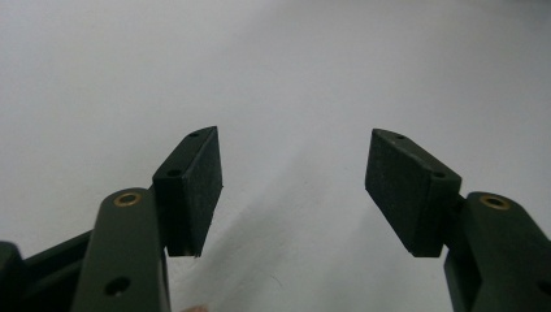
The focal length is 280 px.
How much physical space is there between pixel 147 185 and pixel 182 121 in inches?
1.71

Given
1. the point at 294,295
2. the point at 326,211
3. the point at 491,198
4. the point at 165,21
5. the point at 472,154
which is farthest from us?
the point at 165,21

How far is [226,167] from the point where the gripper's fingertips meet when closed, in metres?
0.052

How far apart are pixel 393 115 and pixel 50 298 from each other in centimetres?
17.7

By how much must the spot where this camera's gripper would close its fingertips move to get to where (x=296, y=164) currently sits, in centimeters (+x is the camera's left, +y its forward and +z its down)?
(-0.7, 4.4, 0.9)

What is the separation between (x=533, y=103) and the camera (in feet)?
0.628

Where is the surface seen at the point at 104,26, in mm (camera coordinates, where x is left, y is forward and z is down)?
(130, 213, -99)

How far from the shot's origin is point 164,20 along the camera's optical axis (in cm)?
22.2

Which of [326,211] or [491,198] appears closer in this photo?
[491,198]

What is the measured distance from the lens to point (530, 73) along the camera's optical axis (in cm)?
21.1

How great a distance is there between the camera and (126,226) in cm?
6.4

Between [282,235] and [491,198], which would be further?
[282,235]

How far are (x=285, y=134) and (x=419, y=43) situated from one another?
147mm

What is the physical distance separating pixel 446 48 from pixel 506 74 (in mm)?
46

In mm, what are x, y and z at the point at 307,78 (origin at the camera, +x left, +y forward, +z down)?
(-21, 191, -53)

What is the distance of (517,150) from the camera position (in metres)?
0.167

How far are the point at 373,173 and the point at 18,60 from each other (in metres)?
0.234

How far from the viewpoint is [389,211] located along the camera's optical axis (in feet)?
0.308

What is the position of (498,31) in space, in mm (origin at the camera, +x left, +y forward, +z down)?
(-192, 241, -107)

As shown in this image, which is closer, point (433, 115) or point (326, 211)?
point (326, 211)

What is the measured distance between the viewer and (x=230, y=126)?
164 millimetres

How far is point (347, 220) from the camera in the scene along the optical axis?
0.135 meters

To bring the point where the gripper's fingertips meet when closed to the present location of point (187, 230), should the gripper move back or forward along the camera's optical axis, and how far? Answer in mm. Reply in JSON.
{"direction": "back", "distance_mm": 30}

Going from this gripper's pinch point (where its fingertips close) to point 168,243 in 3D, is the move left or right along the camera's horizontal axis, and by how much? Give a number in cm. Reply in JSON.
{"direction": "left", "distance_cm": 3.5}

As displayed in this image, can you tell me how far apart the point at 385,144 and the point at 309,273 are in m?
0.062

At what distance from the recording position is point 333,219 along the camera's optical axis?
135mm

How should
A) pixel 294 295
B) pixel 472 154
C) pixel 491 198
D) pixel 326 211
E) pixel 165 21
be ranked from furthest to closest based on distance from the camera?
1. pixel 165 21
2. pixel 472 154
3. pixel 326 211
4. pixel 294 295
5. pixel 491 198
